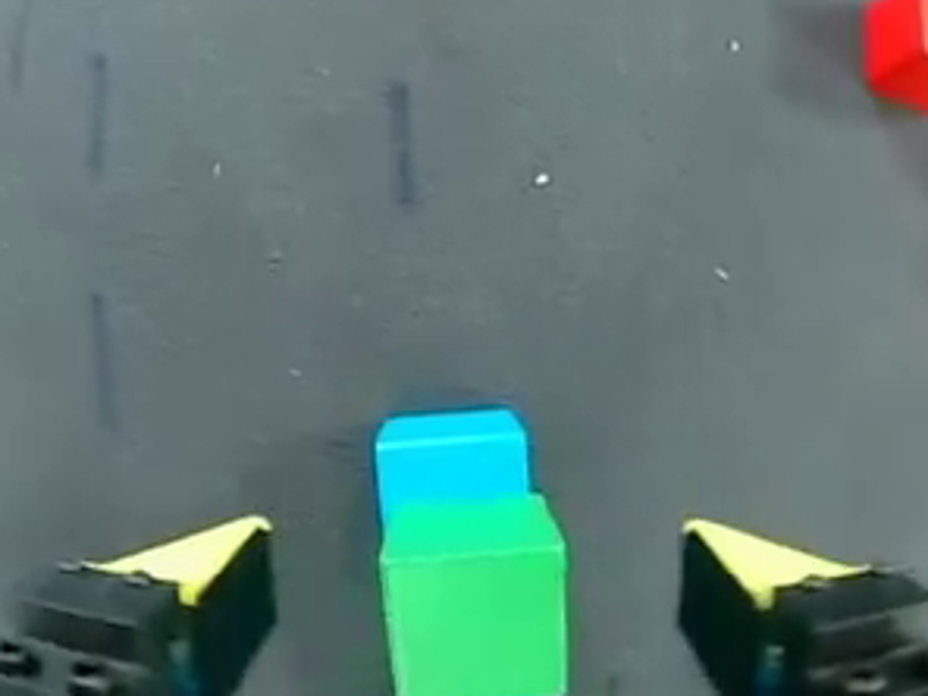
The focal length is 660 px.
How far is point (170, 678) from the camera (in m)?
0.071
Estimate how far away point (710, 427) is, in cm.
16.1
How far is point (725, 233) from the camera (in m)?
0.163
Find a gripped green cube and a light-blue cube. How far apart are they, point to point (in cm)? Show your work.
Gripped green cube: pixel (468, 569), depth ≈ 9.8 cm
Light-blue cube: pixel (434, 459), depth ≈ 12.8 cm
Gap in the image plane ≈ 1.3 cm
Depth gap = 12.8 − 9.8 = 3.0 cm
Total distance = √(gap in the image plane² + depth gap²) = √(1.3² + 3.0²) = 3.3 cm
